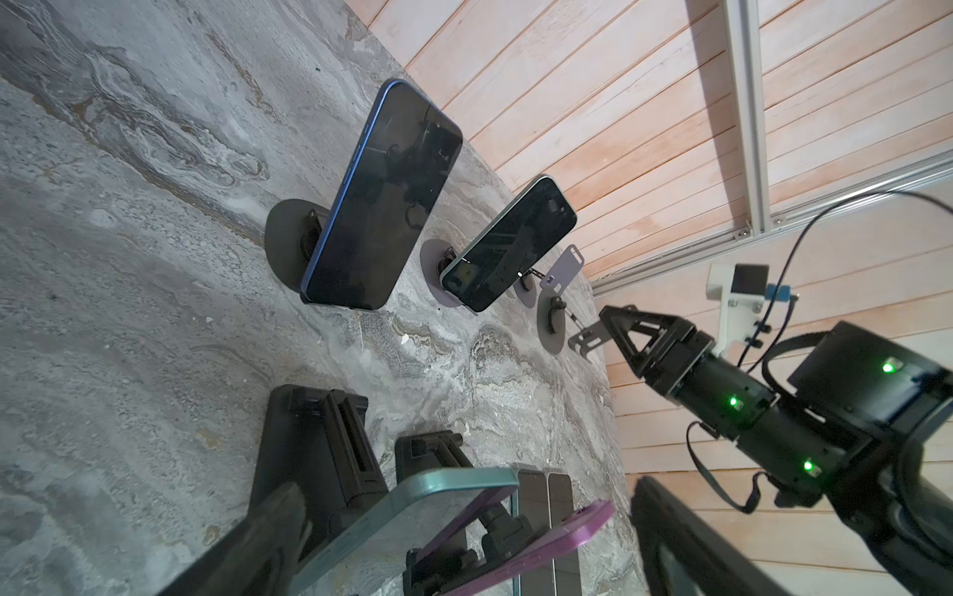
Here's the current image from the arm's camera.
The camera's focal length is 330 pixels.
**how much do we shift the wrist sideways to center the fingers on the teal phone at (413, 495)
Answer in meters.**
0.02 m left

